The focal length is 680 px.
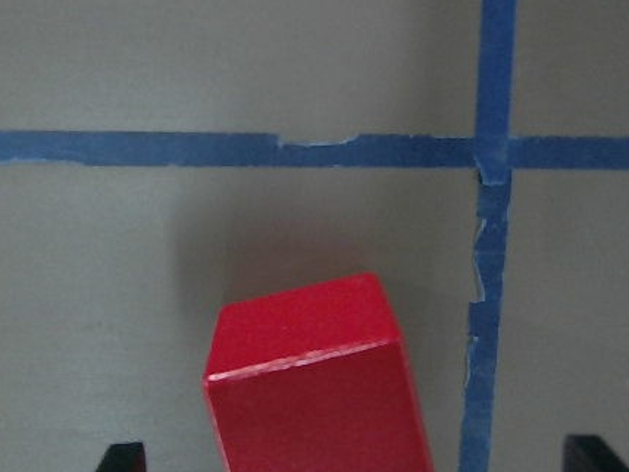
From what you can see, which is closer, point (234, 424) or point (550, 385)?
point (234, 424)

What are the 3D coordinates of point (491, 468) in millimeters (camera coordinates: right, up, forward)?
(57, -75, 226)

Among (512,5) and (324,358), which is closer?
(324,358)

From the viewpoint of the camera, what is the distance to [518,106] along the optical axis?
0.197 m

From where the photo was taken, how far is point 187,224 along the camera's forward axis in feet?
0.662

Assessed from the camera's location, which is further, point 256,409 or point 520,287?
point 520,287

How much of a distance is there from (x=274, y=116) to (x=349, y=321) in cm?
6.3

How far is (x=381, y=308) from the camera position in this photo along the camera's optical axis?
178 mm

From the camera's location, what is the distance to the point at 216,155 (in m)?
0.197

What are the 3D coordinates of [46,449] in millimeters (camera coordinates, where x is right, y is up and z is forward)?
(-85, -68, 218)

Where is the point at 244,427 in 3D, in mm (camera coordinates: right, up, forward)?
(-16, -45, 162)

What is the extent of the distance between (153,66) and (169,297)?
0.069 meters

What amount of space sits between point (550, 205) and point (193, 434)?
132 millimetres

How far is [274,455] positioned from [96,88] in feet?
0.363

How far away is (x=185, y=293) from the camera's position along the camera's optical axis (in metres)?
0.207

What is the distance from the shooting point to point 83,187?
0.197 meters

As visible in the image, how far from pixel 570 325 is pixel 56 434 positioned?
0.165m

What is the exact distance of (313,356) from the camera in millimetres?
160

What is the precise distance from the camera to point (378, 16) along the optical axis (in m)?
0.189

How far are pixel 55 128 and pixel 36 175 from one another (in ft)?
0.050

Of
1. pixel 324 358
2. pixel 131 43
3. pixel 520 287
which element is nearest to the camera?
pixel 324 358

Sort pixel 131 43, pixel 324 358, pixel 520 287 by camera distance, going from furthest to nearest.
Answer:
pixel 520 287
pixel 131 43
pixel 324 358

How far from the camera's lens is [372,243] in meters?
0.205
